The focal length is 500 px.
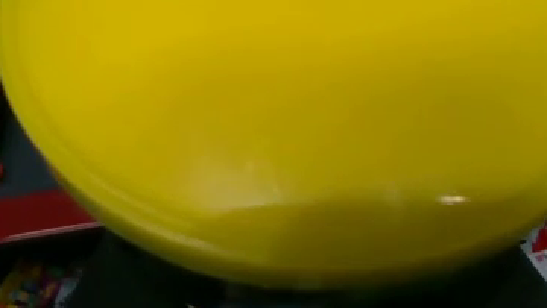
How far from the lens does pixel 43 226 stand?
42.0 centimetres

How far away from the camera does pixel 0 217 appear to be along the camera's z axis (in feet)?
1.397

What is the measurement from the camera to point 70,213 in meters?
0.419

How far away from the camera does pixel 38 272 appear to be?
0.862 m
